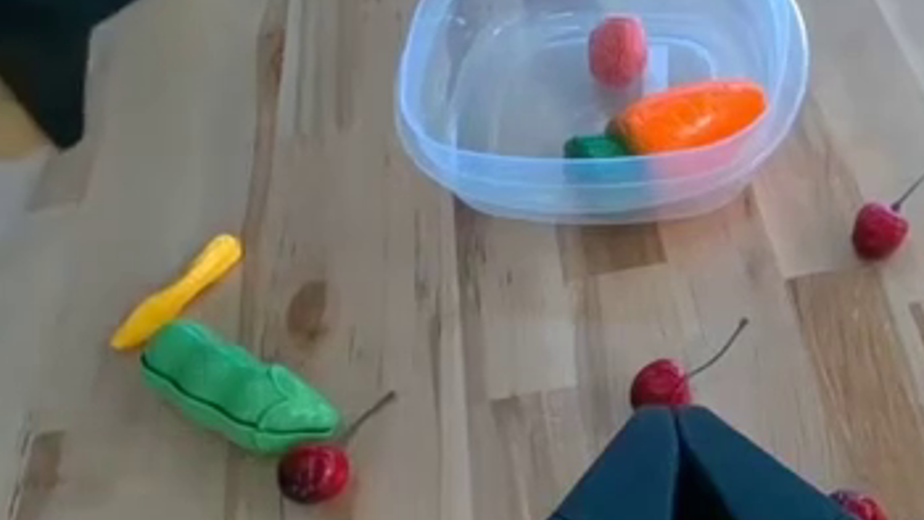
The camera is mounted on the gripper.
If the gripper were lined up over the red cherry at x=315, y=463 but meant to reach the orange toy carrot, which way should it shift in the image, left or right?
right
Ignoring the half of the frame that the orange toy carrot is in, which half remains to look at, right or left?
left
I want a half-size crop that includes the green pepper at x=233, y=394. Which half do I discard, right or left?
right
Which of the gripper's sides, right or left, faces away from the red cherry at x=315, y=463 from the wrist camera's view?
right
